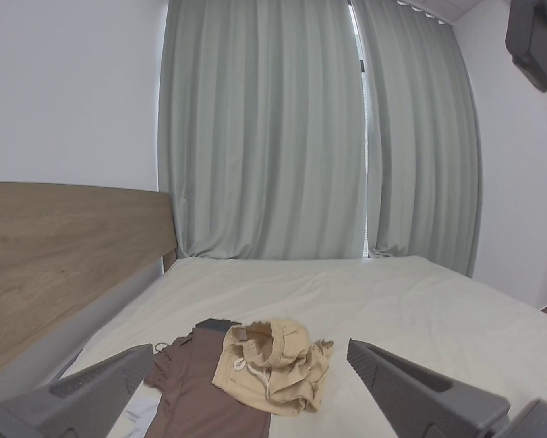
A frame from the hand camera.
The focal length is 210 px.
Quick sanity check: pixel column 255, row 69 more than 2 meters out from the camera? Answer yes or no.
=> no
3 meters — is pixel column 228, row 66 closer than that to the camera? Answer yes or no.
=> yes
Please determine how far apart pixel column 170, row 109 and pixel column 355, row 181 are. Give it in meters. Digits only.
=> 1.41
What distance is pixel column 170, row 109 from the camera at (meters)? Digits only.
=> 1.26
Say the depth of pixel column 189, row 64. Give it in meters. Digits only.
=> 1.27
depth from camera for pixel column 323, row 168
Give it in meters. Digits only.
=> 1.50
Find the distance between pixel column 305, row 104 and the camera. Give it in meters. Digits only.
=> 1.41
